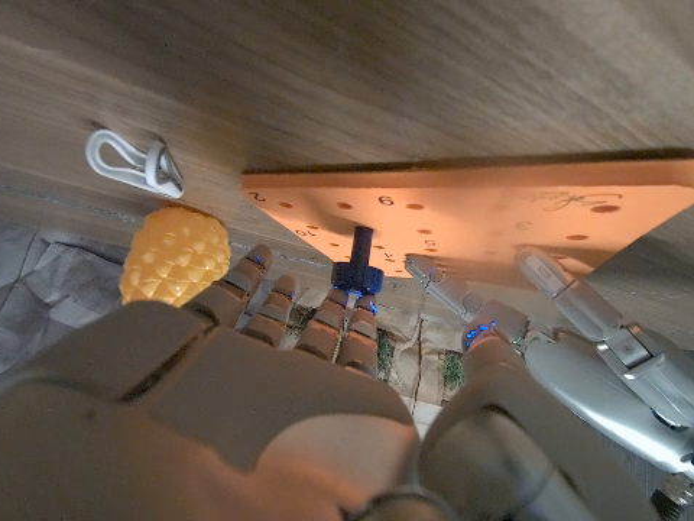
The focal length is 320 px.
Q1. How far from the camera would you say the board at pixel column 515, row 196 is? Answer in a sentence.
A1. The depth is 14.4 cm.

Q2. what's the real distance the board at pixel column 515, row 196 to the white clip at pixel column 130, row 157
Answer in a sentence.
A2. It comes to 19.9 cm.

Q3. What is the distance between the dark blue peg toy at pixel column 360, row 264 and pixel column 538, row 262, measured point to point? Answer in a sentence.
A3. That's roughly 10.3 cm.

Q4. Tell me the distance from the viewpoint to pixel column 606, row 65. Tell me briefly.
A4. Estimated at 9.3 cm.

Q5. distance from camera to the dark blue peg toy at pixel column 360, row 264? Tell me briefly.
A5. About 18.4 cm.

